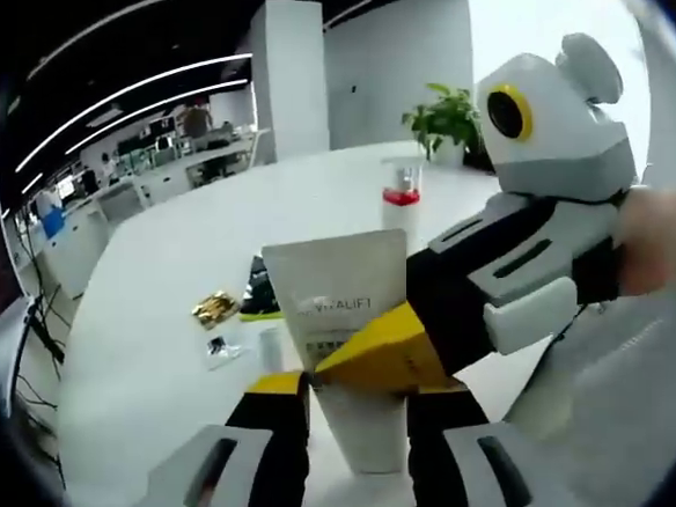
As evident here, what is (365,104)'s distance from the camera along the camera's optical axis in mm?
2873

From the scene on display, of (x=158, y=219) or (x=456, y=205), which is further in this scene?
(x=158, y=219)

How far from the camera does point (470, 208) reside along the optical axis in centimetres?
53.1

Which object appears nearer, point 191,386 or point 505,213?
point 505,213

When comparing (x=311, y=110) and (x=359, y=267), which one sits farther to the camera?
(x=311, y=110)

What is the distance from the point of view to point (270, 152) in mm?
2710

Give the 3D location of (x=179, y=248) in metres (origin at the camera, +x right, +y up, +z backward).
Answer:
(-0.378, 0.015, -0.499)

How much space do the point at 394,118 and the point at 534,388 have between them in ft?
10.162

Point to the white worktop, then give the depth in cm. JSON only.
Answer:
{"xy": [154, 317], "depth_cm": 31.2}

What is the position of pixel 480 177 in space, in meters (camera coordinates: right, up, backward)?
(0.520, 0.285, -0.763)

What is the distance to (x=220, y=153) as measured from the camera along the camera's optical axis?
7.108ft

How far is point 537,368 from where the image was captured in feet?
0.609

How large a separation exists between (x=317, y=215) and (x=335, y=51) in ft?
12.072

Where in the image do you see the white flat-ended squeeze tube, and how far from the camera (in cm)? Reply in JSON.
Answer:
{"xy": [345, 329], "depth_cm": 9.3}

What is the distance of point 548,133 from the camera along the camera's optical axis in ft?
0.192

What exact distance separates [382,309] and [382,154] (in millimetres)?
1144

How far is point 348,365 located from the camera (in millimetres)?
77

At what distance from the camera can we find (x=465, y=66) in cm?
164.9

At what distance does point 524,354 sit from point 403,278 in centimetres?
24.7
